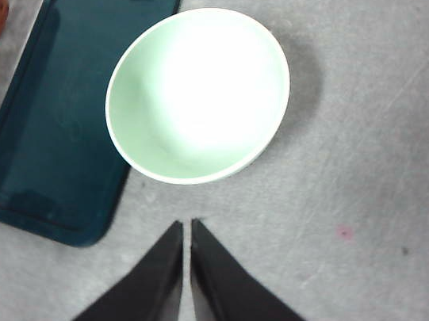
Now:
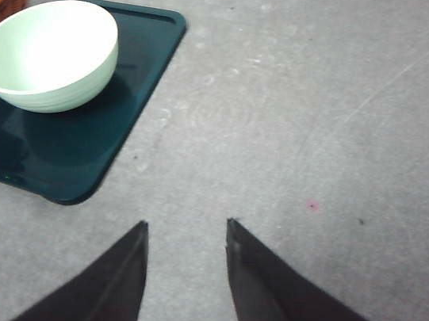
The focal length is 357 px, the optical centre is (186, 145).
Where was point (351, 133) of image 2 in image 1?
[395, 126]
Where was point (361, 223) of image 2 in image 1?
[405, 252]
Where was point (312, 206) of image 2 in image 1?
[344, 233]
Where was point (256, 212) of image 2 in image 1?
[278, 244]
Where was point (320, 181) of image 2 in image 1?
[354, 199]
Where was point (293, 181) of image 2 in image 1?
[319, 202]
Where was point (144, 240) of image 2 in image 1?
on the gripper
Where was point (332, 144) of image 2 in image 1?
[369, 145]
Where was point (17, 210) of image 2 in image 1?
[40, 256]
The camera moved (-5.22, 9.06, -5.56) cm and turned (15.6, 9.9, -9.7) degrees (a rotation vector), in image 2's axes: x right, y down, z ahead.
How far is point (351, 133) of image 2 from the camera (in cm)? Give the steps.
In image 1: (395, 126)
Lens distortion: small
With the camera's turn undone = (395, 126) rotated by (-15.6, -9.9, 9.7) degrees = (317, 251)
Parallax in y = 251 - 133 = 118 px
Pixels from centre = 251 - 145 = 106 px
Depth = (focal length * move down - pixels from centre * move ahead) / parallax = (357 * 9.06 - 106 * (-5.56)) / 118 = (3234.42 - (-589.36)) / 118 = 3823.78 / 118 = 32.4 cm
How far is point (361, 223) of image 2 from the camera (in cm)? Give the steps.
In image 1: (405, 252)
Lens distortion: small
With the camera's turn undone = (405, 252) rotated by (-15.6, -9.9, 9.7) degrees = (321, 389)
Parallax in y = 389 - 223 = 166 px
Pixels from centre = 389 - 145 = 244 px
Depth = (focal length * move down - pixels from centre * move ahead) / parallax = (357 * 9.06 - 244 * (-5.56)) / 166 = (3234.42 - (-1356.64)) / 166 = 4591.06 / 166 = 27.7 cm
